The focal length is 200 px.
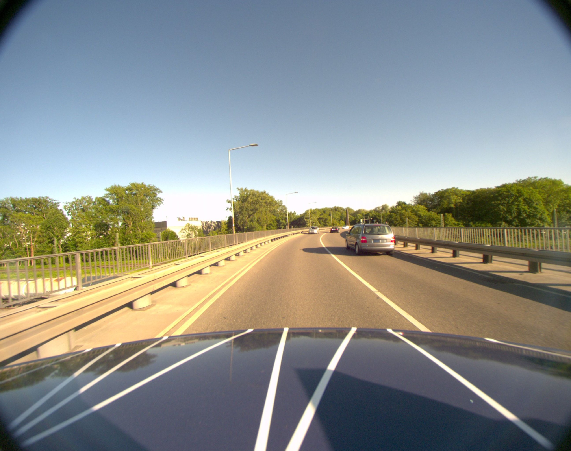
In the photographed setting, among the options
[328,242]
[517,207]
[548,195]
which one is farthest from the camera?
[548,195]

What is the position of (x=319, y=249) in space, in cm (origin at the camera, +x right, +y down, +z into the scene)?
(226, 147, 1382)

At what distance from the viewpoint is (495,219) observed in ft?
247

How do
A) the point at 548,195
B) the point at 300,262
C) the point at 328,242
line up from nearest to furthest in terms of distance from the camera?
1. the point at 300,262
2. the point at 328,242
3. the point at 548,195

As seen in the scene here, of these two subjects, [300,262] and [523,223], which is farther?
[523,223]

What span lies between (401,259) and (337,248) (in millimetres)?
5598

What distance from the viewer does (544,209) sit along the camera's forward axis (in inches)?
2820

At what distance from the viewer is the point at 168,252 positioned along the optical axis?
28.5 ft

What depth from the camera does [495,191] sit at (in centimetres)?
7666

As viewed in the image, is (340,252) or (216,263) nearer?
(216,263)

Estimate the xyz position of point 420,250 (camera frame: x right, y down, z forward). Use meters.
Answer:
(7.06, 1.17, 10.55)

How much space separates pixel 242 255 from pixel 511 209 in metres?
103

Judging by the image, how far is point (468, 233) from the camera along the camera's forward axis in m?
10.6

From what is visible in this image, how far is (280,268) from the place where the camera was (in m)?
8.01

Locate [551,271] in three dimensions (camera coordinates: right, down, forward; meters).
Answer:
(7.56, 1.26, 5.74)

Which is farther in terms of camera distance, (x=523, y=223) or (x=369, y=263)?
(x=523, y=223)

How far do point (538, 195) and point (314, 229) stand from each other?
93946mm

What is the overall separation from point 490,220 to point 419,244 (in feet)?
324

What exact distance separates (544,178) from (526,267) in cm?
11639

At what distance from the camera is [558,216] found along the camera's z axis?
250 feet

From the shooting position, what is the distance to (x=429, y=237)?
14150mm

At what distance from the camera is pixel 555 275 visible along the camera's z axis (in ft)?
17.6

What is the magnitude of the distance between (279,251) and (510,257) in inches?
409
